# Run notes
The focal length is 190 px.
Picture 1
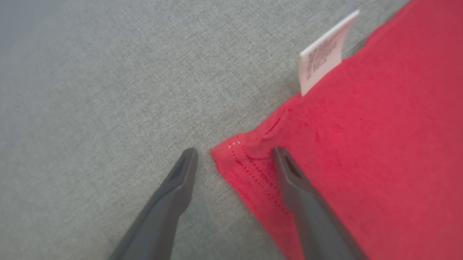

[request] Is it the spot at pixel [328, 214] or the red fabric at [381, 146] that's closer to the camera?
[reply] the spot at pixel [328, 214]
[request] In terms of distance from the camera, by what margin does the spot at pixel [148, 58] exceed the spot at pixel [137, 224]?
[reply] 0.066 m
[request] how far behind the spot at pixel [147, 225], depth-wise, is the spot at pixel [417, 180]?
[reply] 0.026 m
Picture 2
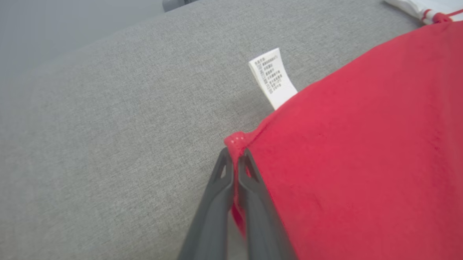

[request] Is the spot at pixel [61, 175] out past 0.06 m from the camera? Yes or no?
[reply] yes
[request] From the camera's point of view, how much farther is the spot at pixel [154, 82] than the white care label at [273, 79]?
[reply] 0.045 m
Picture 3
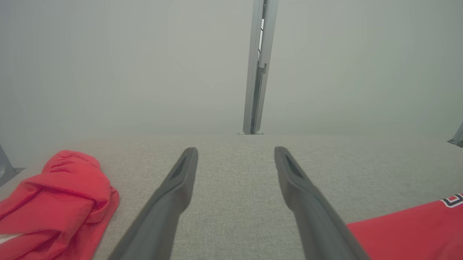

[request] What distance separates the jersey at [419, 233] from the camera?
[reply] 0.219 m
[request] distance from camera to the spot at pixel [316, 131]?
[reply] 0.803 m
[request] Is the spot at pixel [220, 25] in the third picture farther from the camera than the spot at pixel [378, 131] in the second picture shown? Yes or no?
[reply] yes
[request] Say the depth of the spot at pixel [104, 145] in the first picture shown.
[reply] 0.120 m
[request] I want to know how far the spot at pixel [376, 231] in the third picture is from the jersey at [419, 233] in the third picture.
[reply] 0.058 m
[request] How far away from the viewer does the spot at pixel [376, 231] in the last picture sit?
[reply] 0.220 m
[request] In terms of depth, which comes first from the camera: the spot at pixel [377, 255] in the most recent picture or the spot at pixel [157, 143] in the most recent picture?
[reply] the spot at pixel [377, 255] in the most recent picture
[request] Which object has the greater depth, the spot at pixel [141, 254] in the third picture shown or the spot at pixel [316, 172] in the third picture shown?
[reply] the spot at pixel [316, 172] in the third picture shown
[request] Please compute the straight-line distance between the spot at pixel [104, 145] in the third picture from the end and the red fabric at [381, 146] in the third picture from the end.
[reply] 0.155 m
